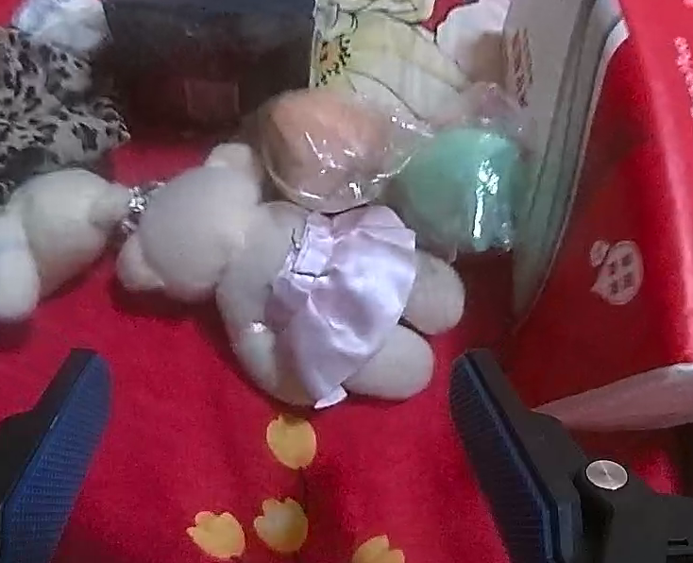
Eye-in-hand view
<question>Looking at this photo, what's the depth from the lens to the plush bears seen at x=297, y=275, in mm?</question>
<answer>164 mm</answer>
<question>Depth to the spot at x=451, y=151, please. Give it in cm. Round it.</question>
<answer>17 cm</answer>
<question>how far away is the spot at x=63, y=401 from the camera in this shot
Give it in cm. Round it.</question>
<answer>9 cm</answer>
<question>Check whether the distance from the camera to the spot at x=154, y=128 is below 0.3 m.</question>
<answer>Yes</answer>
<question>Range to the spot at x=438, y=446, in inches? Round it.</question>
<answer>7 in</answer>
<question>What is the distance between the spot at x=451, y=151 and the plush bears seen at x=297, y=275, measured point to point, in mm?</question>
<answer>60 mm</answer>
